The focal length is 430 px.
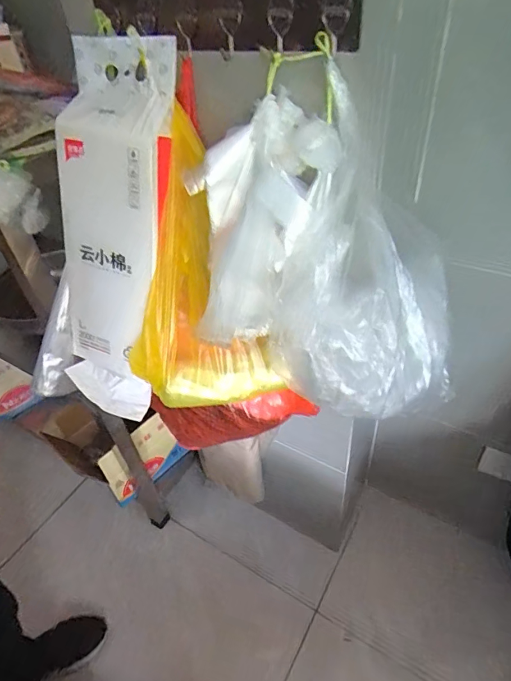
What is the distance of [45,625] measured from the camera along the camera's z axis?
3.509ft

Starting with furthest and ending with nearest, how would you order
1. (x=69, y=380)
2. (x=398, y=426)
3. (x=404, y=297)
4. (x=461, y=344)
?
(x=398, y=426), (x=461, y=344), (x=69, y=380), (x=404, y=297)

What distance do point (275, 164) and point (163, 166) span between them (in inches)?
5.73

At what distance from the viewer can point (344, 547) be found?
1204 millimetres

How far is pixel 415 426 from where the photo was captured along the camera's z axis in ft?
3.47

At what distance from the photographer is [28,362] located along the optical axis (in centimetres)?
101.9

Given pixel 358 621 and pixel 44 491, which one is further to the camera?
pixel 44 491

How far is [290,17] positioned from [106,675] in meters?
1.33

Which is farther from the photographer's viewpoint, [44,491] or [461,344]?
[44,491]

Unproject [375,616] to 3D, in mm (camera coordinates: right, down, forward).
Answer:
(308, 708, 1105)

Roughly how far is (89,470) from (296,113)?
969 millimetres

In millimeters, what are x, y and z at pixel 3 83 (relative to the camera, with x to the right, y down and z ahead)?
(-408, -416, 698)

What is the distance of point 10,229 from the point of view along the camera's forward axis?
0.61m

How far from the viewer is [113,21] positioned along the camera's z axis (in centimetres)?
52.7

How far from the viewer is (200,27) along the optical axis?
0.47 metres

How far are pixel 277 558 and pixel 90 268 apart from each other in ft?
3.25

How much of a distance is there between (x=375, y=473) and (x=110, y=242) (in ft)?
3.22

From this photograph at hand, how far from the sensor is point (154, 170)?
0.53 m

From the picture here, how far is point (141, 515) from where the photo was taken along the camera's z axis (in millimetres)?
1337

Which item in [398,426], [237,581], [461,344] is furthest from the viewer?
[237,581]

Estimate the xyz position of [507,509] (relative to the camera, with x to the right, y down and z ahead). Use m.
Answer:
(0.585, 0.393, 1.000)

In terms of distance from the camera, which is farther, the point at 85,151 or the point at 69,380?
the point at 69,380

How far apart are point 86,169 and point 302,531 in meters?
1.10
